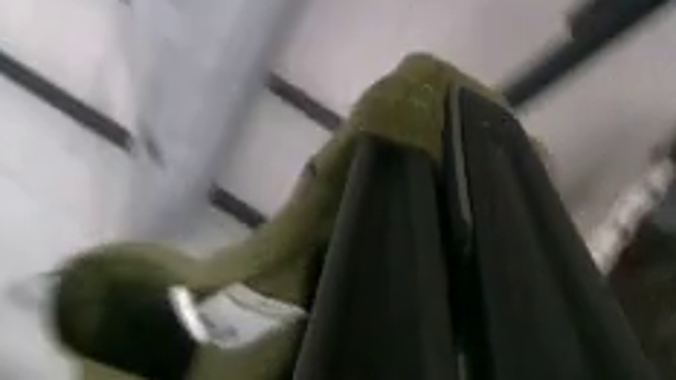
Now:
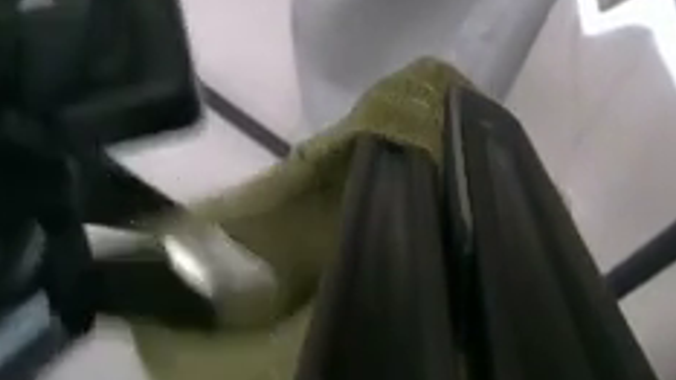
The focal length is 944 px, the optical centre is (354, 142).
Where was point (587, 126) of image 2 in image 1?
out of view
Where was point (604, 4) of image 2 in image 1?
out of view
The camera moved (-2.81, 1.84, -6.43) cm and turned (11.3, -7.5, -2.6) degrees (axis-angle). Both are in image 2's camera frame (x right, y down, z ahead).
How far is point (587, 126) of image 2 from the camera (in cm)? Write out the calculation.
Match in image 1: out of view, so can't triangulate
Estimated depth ≈ 122.7 cm
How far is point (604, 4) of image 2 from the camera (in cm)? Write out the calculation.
Match in image 1: out of view, so can't triangulate
Estimated depth ≈ 130.5 cm
